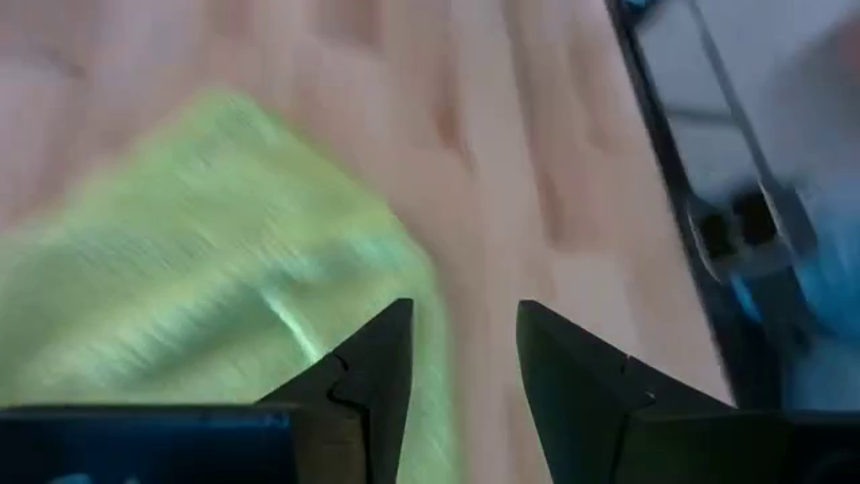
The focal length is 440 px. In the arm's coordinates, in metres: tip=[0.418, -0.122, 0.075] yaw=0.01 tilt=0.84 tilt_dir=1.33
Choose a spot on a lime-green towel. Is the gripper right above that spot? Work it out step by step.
Lime-green towel: pixel (219, 260)
Spot straight below the gripper: (405, 377)
Offset right in the image ≈ -0.082 m
Offset up in the image ≈ 0.043 m
Image right, in the arm's axes = (cos(yaw), sin(yaw)) = (cos(0.01), sin(0.01)) = (1.000, 0.010)
Image up, in the arm's axes = (-sin(yaw), cos(yaw)) = (-0.010, 1.000)
Move = offset right × image right + offset up × image up = -0.082 × (1.000, 0.010) + 0.043 × (-0.010, 1.000) = (-0.082, 0.042) m
Goal = tip + move = (0.418, -0.122) + (-0.082, 0.042) = (0.336, -0.080) m
Length of the move = √((-0.082)² + 0.042²) = 0.092 m
Lined up (within 0.02 m)? 0.092 ≥ 0.02, so no
